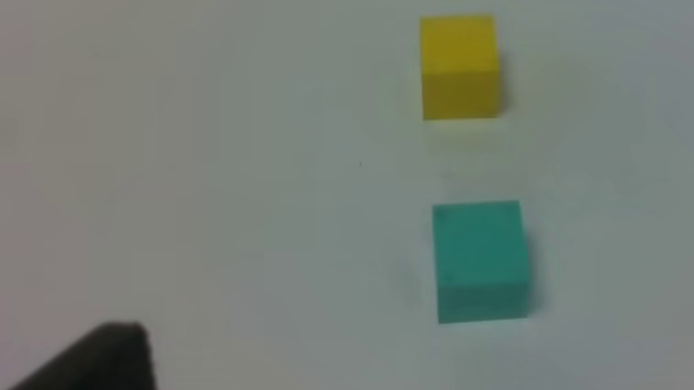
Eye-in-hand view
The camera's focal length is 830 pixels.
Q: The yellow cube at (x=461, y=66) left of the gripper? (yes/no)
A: No
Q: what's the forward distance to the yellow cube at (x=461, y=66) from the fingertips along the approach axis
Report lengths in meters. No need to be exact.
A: 0.30 meters
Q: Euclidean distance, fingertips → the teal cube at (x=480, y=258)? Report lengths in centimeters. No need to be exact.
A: 23 centimeters
